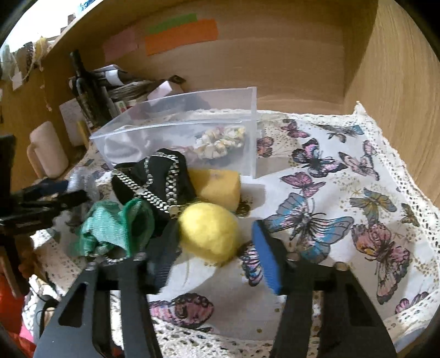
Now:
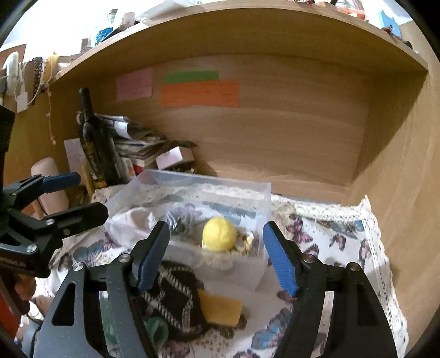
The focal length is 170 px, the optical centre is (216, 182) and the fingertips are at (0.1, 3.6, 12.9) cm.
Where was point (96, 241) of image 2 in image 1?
[92, 173]
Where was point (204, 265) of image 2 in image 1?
[196, 160]
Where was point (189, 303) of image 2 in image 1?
[174, 180]
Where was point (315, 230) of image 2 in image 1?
[310, 127]
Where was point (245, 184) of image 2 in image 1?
[231, 92]
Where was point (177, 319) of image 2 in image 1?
[163, 198]
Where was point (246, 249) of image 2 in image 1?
[239, 138]
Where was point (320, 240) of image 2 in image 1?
[318, 135]
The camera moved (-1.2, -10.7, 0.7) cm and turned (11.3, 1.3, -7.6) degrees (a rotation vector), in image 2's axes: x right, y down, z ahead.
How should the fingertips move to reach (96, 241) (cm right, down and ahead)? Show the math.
Same point in image 1: (92, 173)
Lens distortion: too large to triangulate
Depth by eye ≈ 24.5 cm
Right of the camera ≈ -22.2 cm
Down from the camera ≈ 11.0 cm
From the fingertips = (right, down, depth) - fingertips = (-22.2, 11.0, 24.5) - (0.1, 3.6, 12.9) = (-22.3, 7.4, 11.6) cm
If I closed now, would that point be between the fingertips? no
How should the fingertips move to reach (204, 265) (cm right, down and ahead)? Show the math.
Same point in image 1: (196, 160)
Lens distortion: too large to triangulate
Depth by eye ≈ 19.2 cm
Right of the camera ≈ -1.4 cm
Down from the camera ≈ 10.1 cm
From the fingertips = (right, down, depth) - fingertips = (-1.4, 10.1, 19.2) - (0.1, 3.6, 12.9) = (-1.5, 6.5, 6.3) cm
If I closed now, would that point be between the fingertips? no
